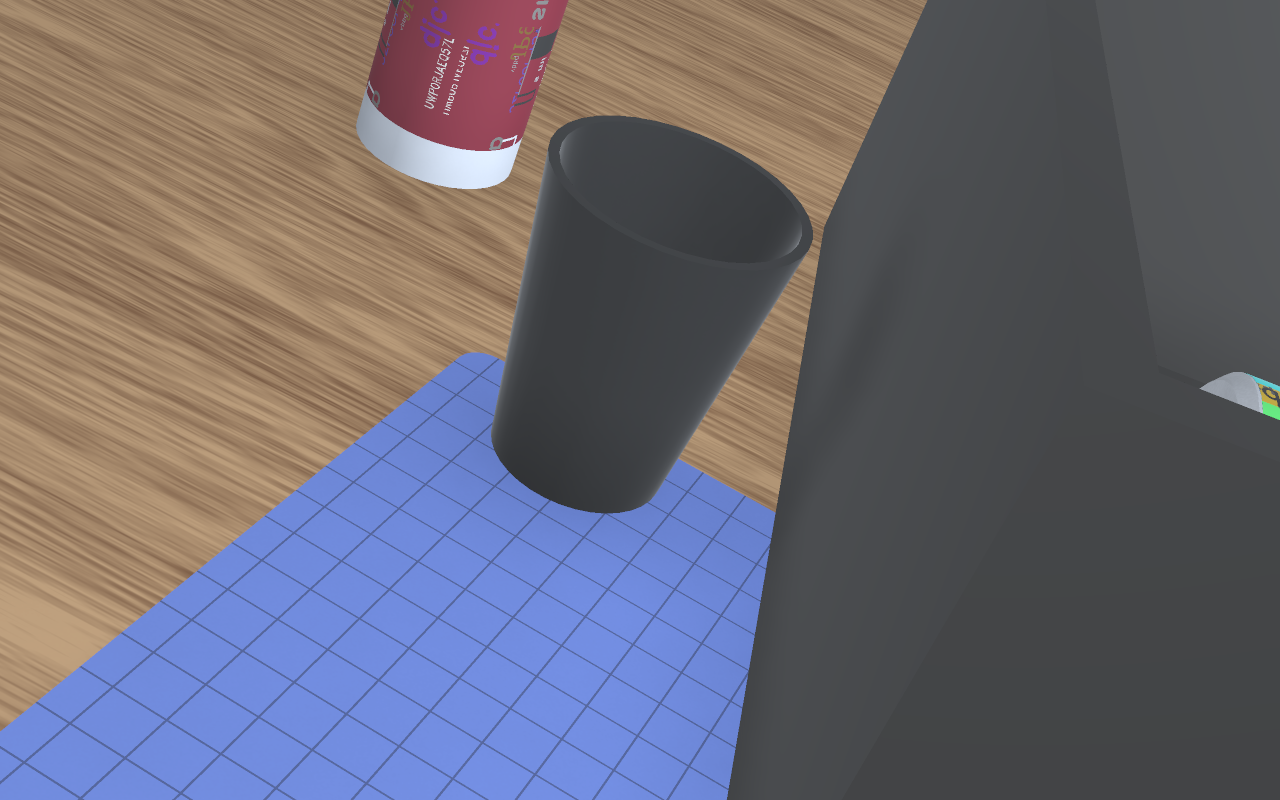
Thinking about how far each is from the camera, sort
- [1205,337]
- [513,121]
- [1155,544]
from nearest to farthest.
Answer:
[1155,544] < [513,121] < [1205,337]

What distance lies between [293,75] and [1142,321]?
1.348 ft

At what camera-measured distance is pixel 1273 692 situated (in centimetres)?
27.2

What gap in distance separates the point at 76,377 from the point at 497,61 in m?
0.184

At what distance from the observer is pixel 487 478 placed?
0.472 metres

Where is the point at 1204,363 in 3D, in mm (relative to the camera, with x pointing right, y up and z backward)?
(207, 13, -651)

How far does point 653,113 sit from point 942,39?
0.591ft

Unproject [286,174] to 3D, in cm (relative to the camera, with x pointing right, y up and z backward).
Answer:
(-11.2, 7.2, -56.4)

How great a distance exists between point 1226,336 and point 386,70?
315 mm

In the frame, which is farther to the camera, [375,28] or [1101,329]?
[375,28]

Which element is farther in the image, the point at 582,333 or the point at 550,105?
the point at 550,105

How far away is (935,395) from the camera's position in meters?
0.348

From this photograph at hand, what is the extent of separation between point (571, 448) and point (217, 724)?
12.5cm

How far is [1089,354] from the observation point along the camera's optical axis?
25.9 cm

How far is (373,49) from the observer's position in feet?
2.154

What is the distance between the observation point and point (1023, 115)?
1.205 ft

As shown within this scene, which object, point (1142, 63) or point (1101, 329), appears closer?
point (1101, 329)

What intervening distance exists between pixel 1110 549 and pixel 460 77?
0.354 m

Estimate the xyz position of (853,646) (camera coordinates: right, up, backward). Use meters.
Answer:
(0.040, -0.046, -0.334)

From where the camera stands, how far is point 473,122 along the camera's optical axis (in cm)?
57.9

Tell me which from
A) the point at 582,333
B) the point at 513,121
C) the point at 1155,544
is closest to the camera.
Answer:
the point at 1155,544

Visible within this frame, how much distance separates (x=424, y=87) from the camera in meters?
0.572

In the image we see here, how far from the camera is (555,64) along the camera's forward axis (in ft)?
2.295
